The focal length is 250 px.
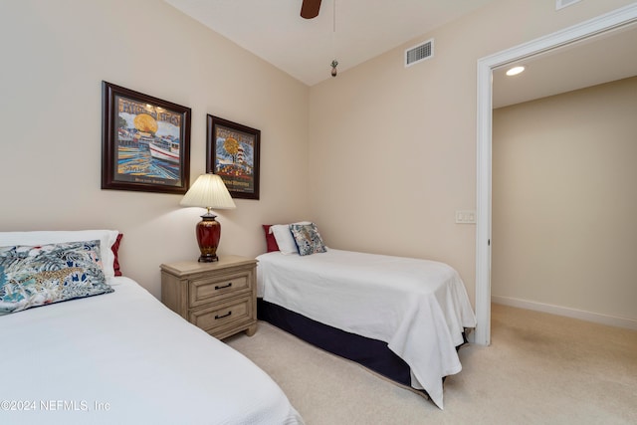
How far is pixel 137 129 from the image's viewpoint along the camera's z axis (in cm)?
197

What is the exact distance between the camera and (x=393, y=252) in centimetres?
273

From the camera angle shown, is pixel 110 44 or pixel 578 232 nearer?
pixel 110 44

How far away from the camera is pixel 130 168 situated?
1.94m

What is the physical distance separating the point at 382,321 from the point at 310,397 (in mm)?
631

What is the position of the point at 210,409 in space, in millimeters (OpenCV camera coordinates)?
(-246, 450, 581)

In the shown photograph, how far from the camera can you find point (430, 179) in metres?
2.48

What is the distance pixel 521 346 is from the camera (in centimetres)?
212

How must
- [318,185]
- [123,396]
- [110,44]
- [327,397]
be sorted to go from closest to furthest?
[123,396] → [327,397] → [110,44] → [318,185]

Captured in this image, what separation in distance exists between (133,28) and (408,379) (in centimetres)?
319

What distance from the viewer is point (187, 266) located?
78.0 inches

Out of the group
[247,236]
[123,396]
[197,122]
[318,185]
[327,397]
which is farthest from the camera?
[318,185]

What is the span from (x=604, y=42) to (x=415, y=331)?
264 cm

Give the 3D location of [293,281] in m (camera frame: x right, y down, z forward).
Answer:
(-0.22, 0.60, 2.23)

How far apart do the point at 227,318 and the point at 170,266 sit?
0.61m

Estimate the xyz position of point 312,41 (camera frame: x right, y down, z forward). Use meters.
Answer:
(-0.07, -1.77, 2.63)

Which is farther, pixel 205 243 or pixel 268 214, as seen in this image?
pixel 268 214

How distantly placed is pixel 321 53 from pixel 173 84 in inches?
62.2

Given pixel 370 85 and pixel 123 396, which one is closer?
pixel 123 396

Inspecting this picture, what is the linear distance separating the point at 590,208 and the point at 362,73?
2852 millimetres

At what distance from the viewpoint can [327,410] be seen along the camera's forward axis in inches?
55.8

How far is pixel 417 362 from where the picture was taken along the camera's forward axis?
58.3 inches

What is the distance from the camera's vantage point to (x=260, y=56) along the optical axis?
2.88 m
